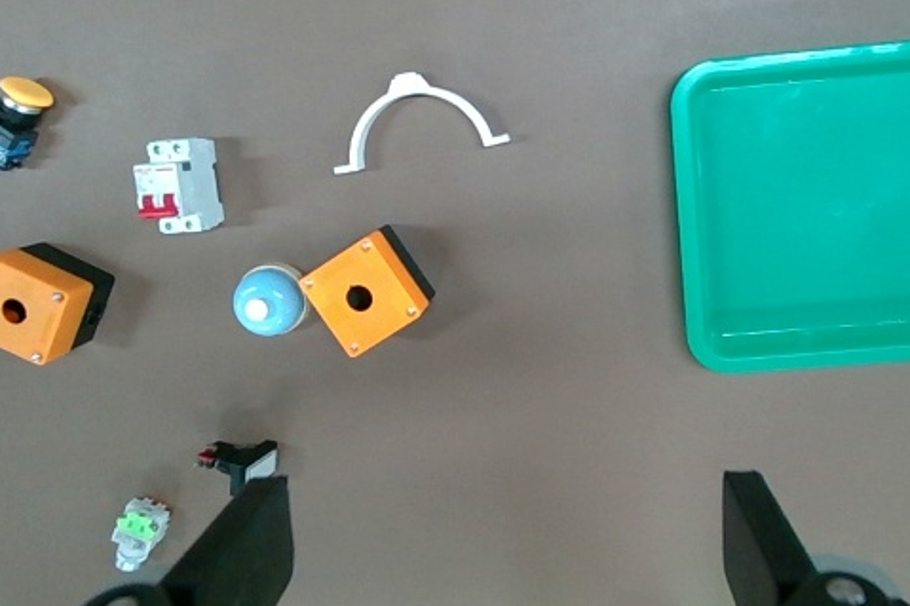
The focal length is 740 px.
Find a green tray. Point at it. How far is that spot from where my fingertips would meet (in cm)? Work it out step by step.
Where the fingertips would meet: pixel (507, 487), depth ≈ 16.4 cm
Green tray: pixel (886, 198), depth ≈ 62.2 cm
Ahead = object depth − fingertip depth = 62.2 − 16.4 = 45.8 cm
Right of the fingertips ≈ 29.2 cm
Down from the fingertips ≈ -7.8 cm
Total distance = √(ahead² + right² + down²) = √(45.8² + 29.2² + (-7.8)²) = 54.9 cm
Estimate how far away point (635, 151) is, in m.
0.63
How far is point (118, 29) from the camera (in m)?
0.63
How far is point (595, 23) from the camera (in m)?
0.61
